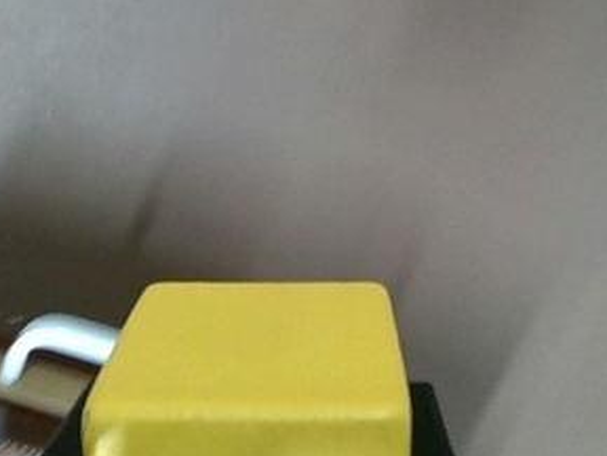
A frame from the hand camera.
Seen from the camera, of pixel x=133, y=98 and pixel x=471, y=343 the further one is pixel x=471, y=343.
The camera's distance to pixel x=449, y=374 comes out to 0.567 m.
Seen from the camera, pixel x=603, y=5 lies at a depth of 0.467 m.
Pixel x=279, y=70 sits 0.475 m from the camera.
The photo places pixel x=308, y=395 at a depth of 0.150 m.
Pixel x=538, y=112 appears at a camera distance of 0.493 m.
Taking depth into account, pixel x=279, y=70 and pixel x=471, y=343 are 0.227 m apart.
